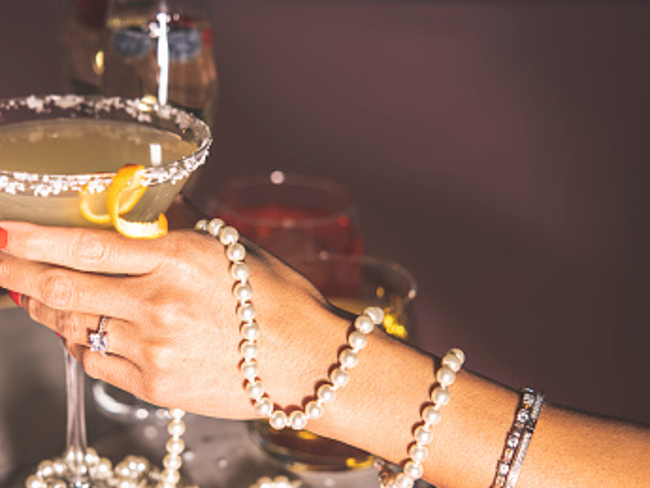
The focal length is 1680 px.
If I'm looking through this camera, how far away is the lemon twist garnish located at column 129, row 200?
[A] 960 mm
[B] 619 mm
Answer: [B]
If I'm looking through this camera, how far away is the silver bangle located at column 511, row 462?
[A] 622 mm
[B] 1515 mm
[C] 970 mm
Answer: [A]
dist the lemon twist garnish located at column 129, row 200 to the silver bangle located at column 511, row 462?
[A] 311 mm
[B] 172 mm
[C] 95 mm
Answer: [B]
